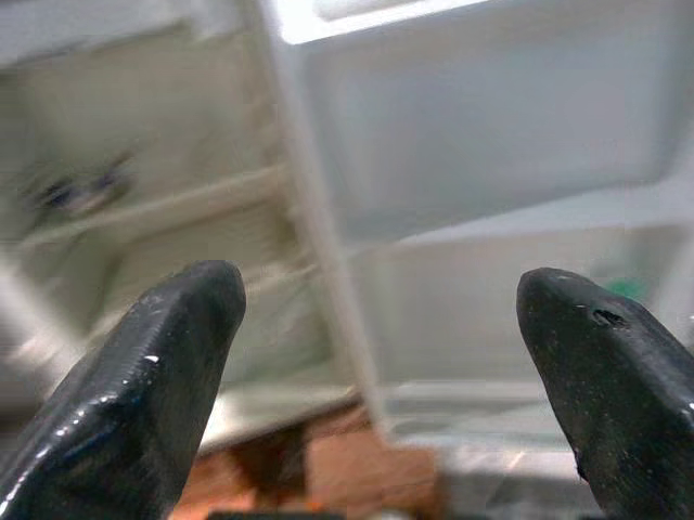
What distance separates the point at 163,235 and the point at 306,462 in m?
0.569

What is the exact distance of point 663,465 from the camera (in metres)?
0.060

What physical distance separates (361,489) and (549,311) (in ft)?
2.584

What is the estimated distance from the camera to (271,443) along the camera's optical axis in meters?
0.838

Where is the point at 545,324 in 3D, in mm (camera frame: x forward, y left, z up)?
(90, -40, -13)

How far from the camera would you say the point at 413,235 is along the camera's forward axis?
491mm

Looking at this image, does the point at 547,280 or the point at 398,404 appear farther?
the point at 398,404

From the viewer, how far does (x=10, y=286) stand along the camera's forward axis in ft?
1.982

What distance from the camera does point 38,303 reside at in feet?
2.121

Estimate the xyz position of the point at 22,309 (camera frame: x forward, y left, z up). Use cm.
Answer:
(61.4, 46.7, -6.5)

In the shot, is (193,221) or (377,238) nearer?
(377,238)

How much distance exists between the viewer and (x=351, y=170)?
1.528 feet

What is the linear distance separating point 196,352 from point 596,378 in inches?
2.68

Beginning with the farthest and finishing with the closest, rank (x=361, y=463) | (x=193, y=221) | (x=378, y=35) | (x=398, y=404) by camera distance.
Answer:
1. (x=193, y=221)
2. (x=361, y=463)
3. (x=398, y=404)
4. (x=378, y=35)

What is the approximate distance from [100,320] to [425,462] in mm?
633

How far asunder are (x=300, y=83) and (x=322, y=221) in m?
0.142

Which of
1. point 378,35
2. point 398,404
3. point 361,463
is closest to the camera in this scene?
point 378,35

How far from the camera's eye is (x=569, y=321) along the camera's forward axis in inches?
3.17

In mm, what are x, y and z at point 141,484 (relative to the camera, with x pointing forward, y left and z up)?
(62, 30, -32)

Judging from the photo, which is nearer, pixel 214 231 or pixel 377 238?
pixel 377 238

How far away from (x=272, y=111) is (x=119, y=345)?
0.363m

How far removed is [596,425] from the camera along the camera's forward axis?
0.240ft

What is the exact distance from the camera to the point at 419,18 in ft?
1.097
